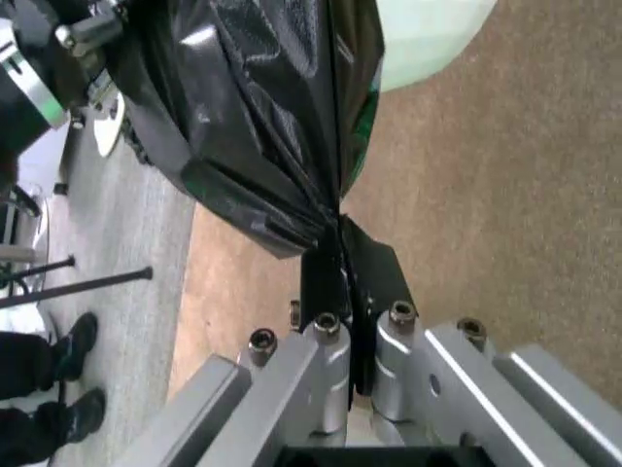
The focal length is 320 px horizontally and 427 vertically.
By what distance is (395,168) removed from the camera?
20.90 inches

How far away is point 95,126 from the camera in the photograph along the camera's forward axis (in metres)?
1.31

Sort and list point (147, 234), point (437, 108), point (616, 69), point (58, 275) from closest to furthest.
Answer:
1. point (616, 69)
2. point (437, 108)
3. point (147, 234)
4. point (58, 275)

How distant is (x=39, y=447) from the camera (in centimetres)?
103.7

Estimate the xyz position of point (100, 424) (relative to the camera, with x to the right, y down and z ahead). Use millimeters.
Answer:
(-757, 523, 1136)

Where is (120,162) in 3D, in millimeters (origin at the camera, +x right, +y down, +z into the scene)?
(-708, -200, 1179)

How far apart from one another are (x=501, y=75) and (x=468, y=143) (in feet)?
0.27

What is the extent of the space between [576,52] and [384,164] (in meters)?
0.27

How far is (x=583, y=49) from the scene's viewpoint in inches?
15.52

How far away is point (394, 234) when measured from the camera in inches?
20.54

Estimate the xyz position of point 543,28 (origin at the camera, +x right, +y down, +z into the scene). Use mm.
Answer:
(318, -207, 420)

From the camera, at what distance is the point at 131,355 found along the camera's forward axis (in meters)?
1.04

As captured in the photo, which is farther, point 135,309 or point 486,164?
point 135,309

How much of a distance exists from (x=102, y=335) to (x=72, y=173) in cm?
67.2

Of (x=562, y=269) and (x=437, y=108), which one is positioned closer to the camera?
(x=562, y=269)

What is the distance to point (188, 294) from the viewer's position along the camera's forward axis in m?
0.87

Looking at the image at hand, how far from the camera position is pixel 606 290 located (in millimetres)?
362

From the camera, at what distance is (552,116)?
408mm

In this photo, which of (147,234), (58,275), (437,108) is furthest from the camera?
(58,275)

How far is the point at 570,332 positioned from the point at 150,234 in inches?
41.25

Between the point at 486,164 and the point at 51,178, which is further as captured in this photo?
the point at 51,178

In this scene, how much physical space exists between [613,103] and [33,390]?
1638 mm

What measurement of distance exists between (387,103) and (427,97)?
2.76 inches
